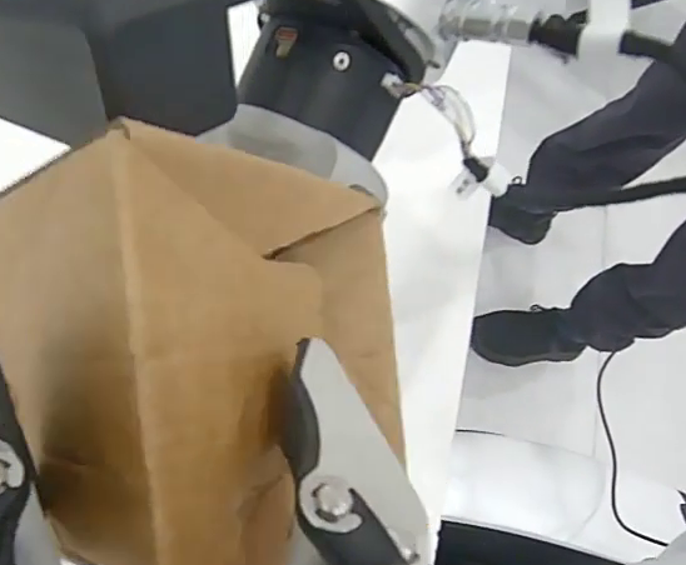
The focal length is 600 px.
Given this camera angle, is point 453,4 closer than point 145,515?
No

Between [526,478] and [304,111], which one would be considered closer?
[304,111]

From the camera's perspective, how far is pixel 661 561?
368 mm

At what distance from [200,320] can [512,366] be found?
1.28 metres

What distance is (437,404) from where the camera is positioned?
417 mm

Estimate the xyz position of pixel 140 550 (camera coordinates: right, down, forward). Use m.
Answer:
(-0.037, 0.050, 0.103)

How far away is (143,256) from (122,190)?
1.2 centimetres

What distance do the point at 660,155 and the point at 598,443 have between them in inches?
22.48

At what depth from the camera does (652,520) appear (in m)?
0.84

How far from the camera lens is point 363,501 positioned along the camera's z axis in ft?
0.31

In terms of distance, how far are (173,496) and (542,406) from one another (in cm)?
129.9

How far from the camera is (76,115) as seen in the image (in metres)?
0.12

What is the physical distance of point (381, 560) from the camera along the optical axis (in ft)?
0.28

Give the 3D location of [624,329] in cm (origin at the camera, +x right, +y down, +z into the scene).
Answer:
(47.0, 8.4, 113.3)

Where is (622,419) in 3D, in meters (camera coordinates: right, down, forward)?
(0.578, 0.290, 1.369)

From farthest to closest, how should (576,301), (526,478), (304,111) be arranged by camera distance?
1. (576,301)
2. (526,478)
3. (304,111)

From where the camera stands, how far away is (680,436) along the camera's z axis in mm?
1418

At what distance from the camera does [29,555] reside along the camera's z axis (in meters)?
0.08

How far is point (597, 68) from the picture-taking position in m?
1.83

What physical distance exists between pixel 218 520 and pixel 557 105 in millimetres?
1752

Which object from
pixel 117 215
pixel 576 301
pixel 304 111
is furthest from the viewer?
pixel 576 301

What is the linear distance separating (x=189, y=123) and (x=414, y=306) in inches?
12.88
